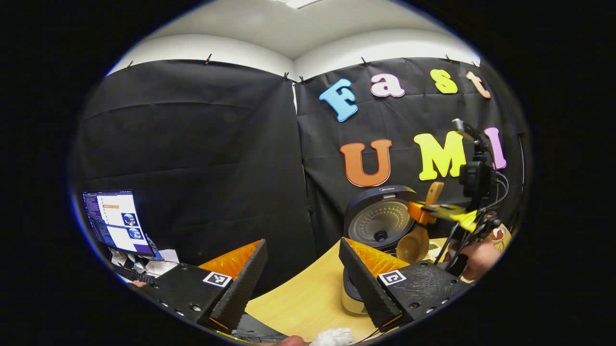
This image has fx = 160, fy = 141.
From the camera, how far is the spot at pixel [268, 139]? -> 866 mm.
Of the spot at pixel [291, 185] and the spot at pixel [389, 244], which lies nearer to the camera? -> The spot at pixel [389, 244].
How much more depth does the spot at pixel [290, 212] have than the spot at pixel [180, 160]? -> 422 mm.
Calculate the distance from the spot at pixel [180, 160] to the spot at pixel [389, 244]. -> 869 mm.
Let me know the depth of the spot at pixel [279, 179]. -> 900 mm.
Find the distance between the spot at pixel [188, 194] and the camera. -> 534 mm.
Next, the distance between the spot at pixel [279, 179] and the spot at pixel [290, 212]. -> 248 mm.
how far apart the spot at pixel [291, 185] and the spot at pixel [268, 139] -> 357 mm.
